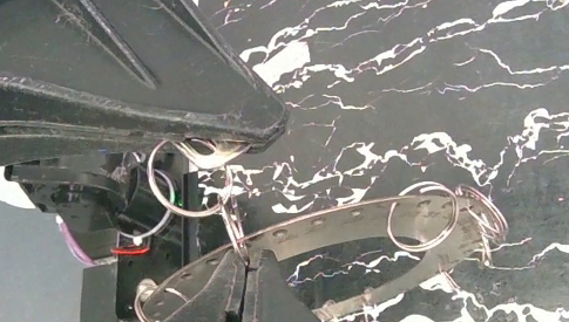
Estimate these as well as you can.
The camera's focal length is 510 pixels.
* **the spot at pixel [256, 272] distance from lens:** 11.8 centimeters.
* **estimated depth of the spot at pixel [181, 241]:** 43.5 centimeters.
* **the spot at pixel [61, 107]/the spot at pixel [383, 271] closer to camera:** The spot at pixel [61, 107].
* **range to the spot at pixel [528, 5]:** 40.3 centimeters.
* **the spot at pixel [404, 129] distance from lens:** 40.1 centimeters.
